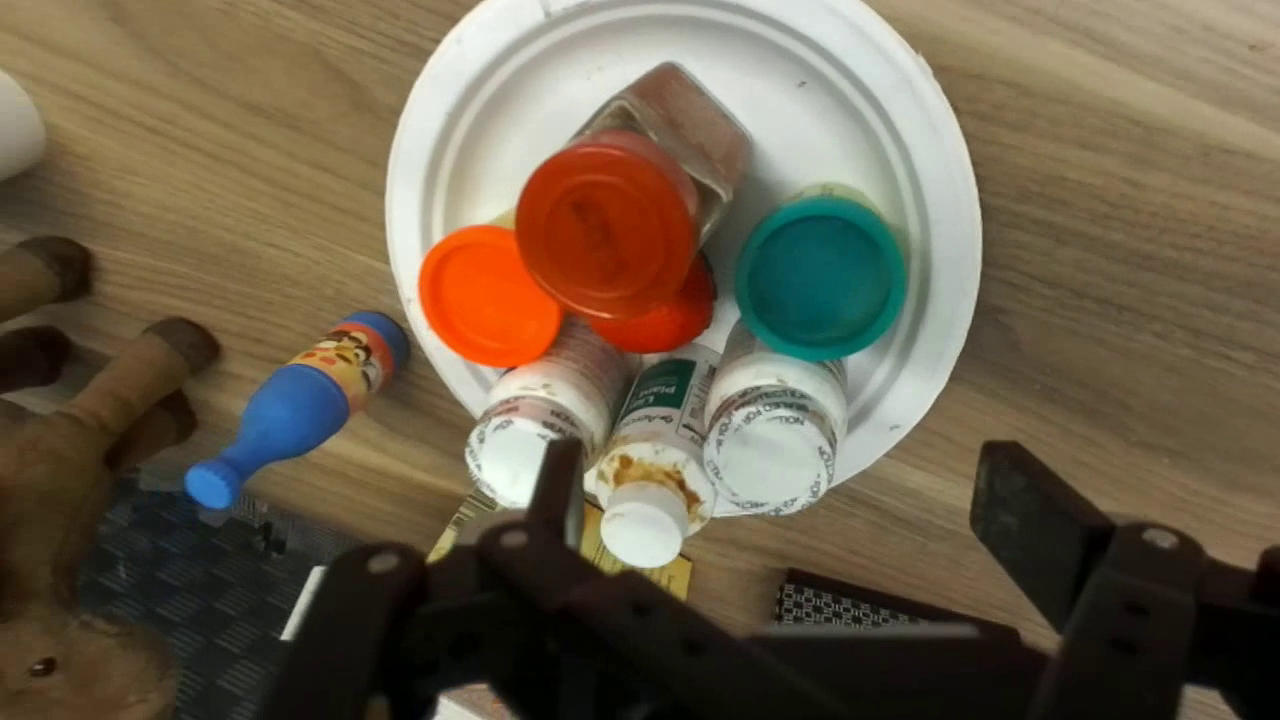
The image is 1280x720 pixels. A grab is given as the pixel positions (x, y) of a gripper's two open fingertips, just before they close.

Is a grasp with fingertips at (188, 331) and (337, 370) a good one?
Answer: No

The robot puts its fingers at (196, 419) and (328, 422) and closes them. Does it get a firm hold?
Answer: Yes

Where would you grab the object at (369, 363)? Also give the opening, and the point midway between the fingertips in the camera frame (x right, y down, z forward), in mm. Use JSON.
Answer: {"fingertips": [[210, 381], [327, 487]], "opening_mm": 55, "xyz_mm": [-137, 26, 269]}

